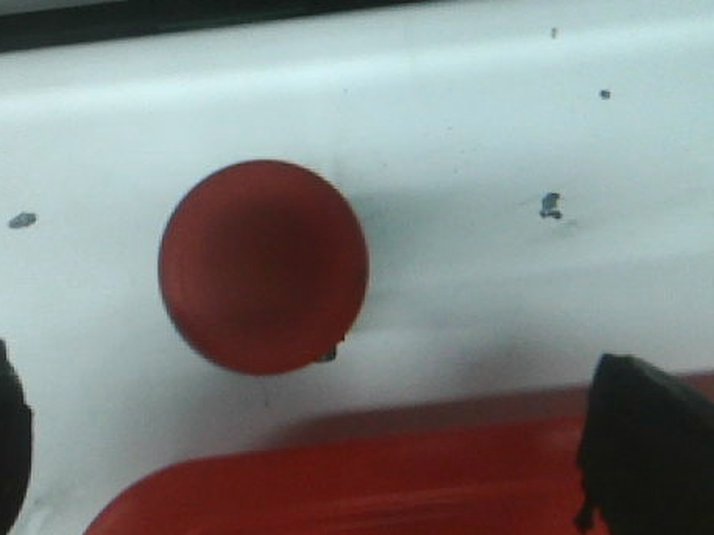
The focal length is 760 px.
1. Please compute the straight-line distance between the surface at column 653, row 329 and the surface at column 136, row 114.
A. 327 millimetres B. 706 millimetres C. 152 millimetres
C. 152 millimetres
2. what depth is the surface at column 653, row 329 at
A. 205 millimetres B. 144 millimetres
A. 205 millimetres
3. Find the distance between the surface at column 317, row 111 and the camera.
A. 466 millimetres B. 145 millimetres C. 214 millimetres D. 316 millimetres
C. 214 millimetres
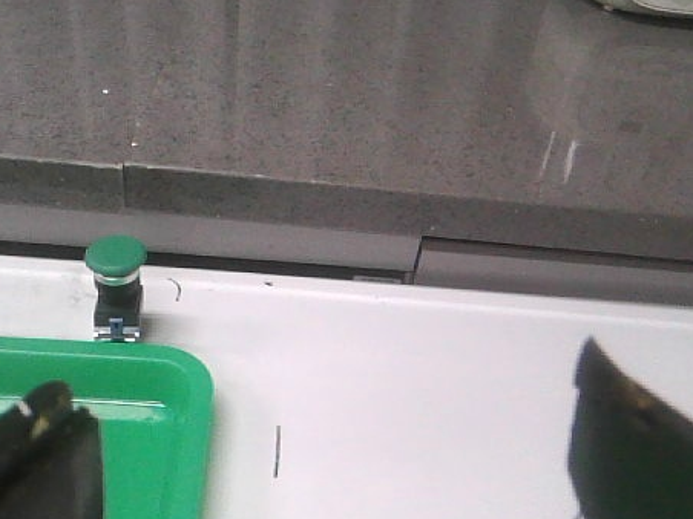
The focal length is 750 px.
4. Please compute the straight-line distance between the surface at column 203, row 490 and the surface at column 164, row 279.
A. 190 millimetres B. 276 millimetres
A. 190 millimetres
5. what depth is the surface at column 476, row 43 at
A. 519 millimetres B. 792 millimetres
B. 792 millimetres
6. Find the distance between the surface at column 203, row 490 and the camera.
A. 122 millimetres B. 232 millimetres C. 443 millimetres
C. 443 millimetres
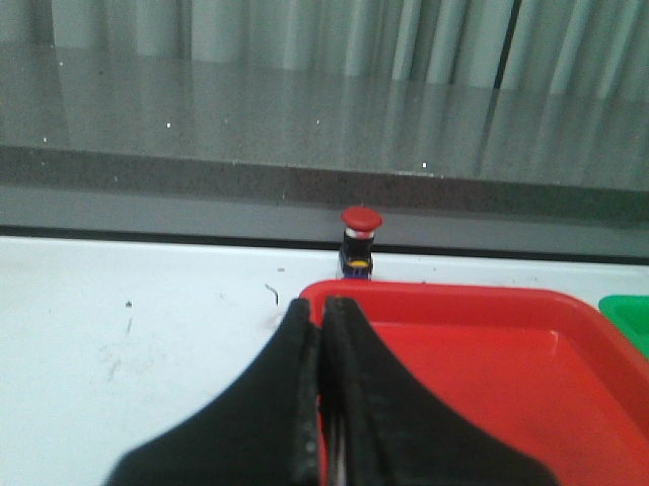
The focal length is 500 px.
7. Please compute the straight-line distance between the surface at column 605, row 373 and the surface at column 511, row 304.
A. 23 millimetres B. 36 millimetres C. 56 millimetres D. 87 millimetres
D. 87 millimetres
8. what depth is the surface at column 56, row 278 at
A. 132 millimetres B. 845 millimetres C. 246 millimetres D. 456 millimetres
D. 456 millimetres
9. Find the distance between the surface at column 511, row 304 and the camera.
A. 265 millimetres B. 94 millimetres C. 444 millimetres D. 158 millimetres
C. 444 millimetres
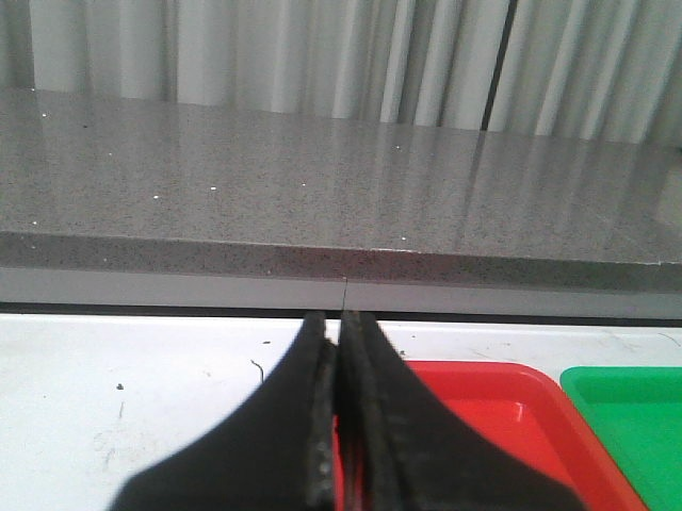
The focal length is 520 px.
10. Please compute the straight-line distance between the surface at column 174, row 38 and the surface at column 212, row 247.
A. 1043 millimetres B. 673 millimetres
B. 673 millimetres
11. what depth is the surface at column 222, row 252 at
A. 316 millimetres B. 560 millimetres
B. 560 millimetres
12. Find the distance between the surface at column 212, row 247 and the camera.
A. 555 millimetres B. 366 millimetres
A. 555 millimetres
